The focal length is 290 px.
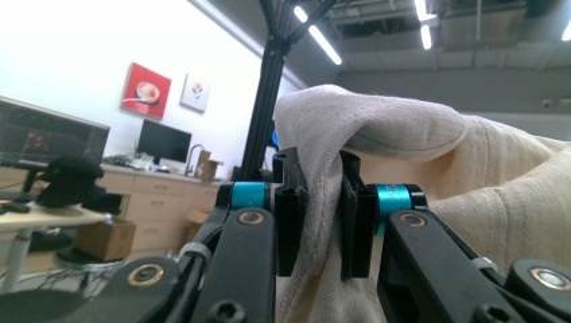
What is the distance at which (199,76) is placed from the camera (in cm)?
374.5

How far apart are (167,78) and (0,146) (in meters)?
2.217

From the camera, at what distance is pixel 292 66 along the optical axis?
4.860 m

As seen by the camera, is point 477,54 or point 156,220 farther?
point 477,54

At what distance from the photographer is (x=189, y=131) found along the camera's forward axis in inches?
144.50

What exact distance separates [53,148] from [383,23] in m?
4.126

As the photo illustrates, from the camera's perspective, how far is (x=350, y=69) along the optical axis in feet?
17.771

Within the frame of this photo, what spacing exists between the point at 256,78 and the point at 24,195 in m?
3.586

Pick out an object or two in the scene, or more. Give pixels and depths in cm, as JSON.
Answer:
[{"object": "cloth", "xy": [323, 195], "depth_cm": 9.1}]

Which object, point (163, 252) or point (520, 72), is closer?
point (163, 252)

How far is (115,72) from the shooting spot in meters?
2.903

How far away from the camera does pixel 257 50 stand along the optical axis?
4502 millimetres

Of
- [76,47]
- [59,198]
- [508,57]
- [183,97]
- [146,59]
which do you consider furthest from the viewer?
[508,57]

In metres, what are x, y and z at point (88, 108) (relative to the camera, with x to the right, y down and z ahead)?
(-1.854, -0.498, 2.724)

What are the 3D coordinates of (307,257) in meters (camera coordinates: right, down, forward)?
(0.007, 0.029, 0.087)

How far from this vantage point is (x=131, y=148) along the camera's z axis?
10.014 ft

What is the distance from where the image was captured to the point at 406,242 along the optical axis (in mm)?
65

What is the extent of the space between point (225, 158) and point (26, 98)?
2.231 metres
